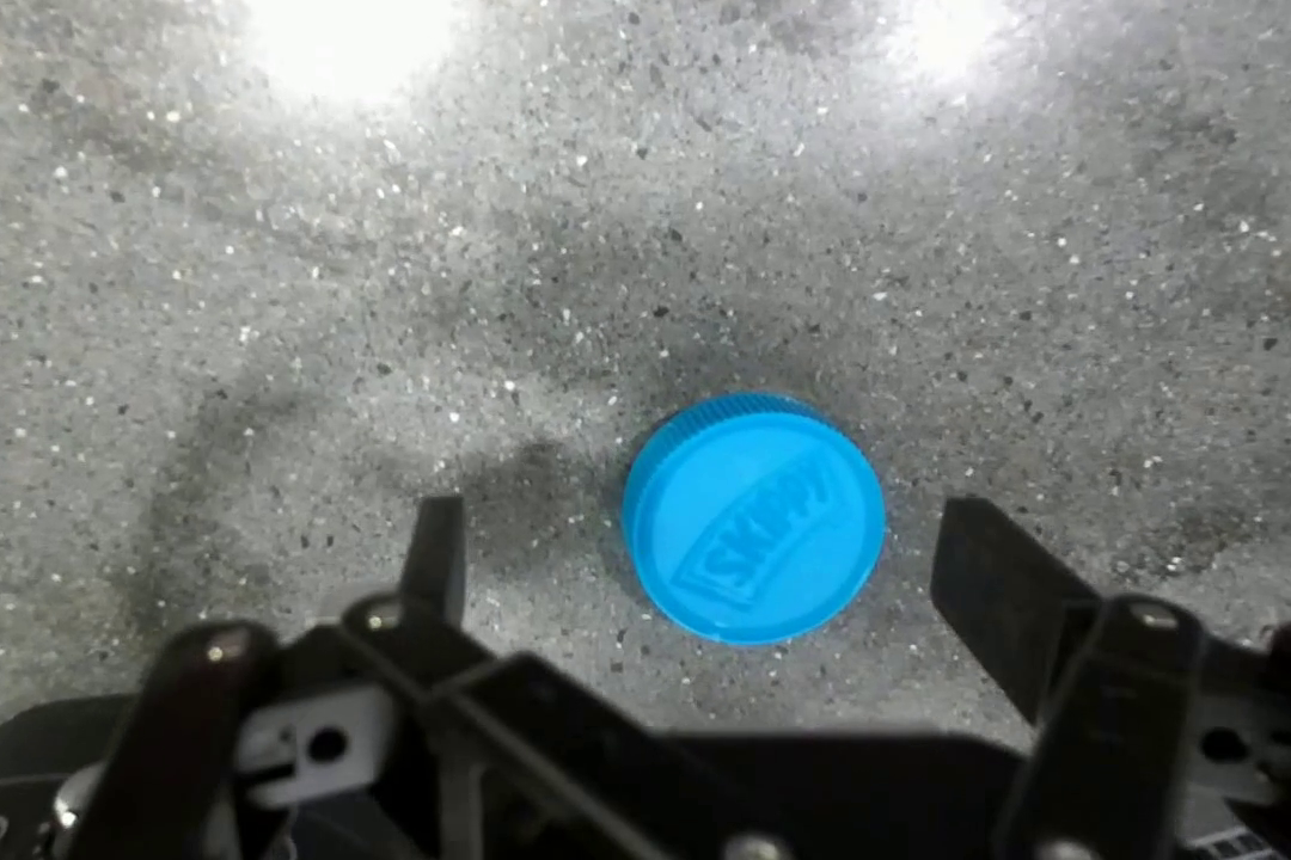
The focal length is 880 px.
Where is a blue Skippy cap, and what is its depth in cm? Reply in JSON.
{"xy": [751, 503], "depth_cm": 24.0}
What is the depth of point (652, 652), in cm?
27.8
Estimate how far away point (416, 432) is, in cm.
25.2
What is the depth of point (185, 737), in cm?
9.2
